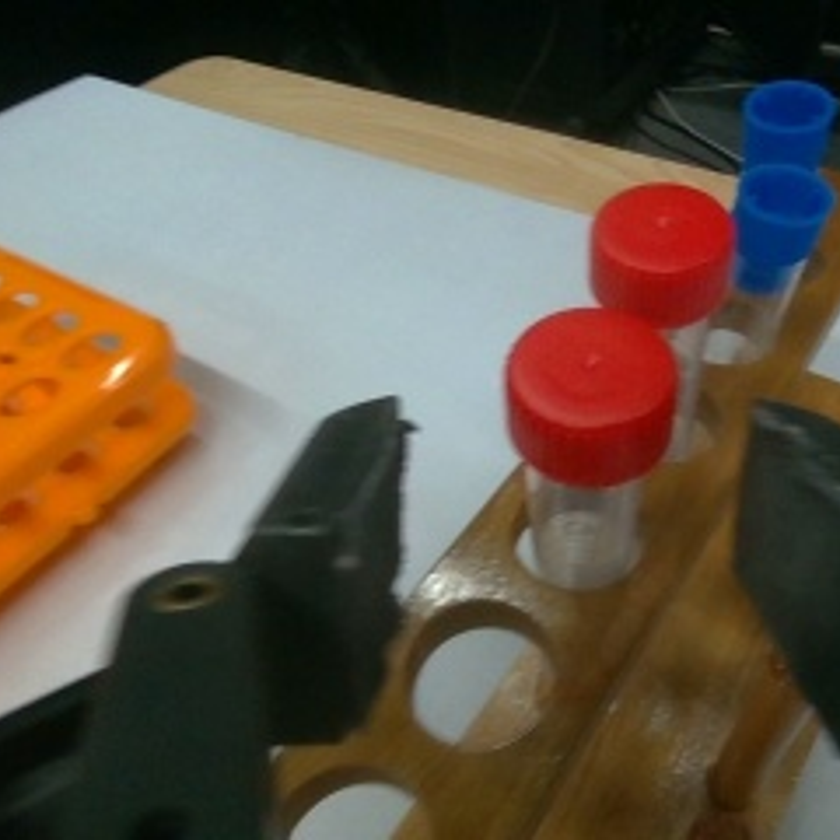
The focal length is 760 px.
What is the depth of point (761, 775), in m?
0.15
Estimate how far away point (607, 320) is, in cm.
9.4
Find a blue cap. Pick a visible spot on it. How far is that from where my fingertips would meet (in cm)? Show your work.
Where the fingertips would meet: pixel (556, 463), depth: about 11.2 cm
Blue cap: pixel (789, 201), depth: about 13.2 cm
Ahead = object depth - fingertip depth = 13.2 - 11.2 = 2.0 cm
Right of the fingertips: about 4.2 cm
Down from the fingertips: about -4.4 cm
Distance = sqrt(ahead^2 + right^2 + down^2) = sqrt(2.0^2 + 4.2^2 + (-4.4)^2) = 6.4 cm
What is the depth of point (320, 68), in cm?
147.0
